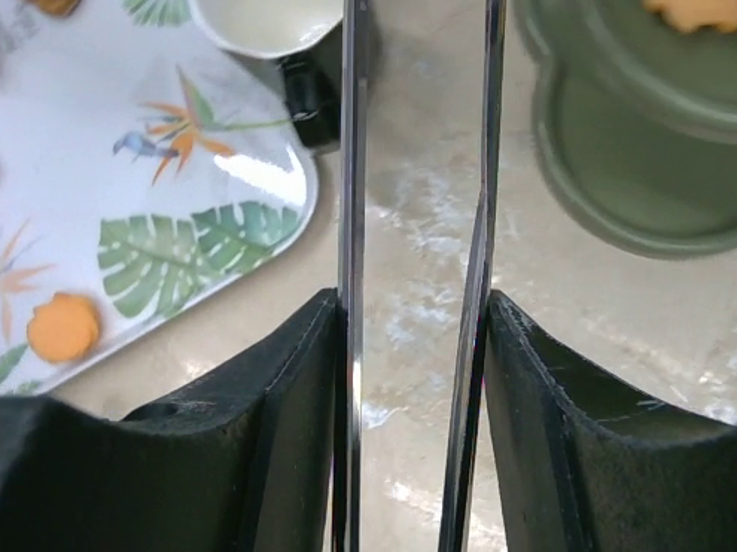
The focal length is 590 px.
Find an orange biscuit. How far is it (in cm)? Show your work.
Position in the image: (64, 328)
Edges: (27, 328), (99, 328)
Size in the image = 99 - 27 = 72 px
Physical size ≈ 4.4 cm
Depth = focal length * physical size / size in the image = 590 * 4.4 / 72 = 36.1 cm
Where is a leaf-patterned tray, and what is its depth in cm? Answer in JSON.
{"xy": [157, 174], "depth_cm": 37.1}
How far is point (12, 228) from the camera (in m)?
0.38
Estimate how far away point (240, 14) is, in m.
0.28
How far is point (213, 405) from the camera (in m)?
0.08
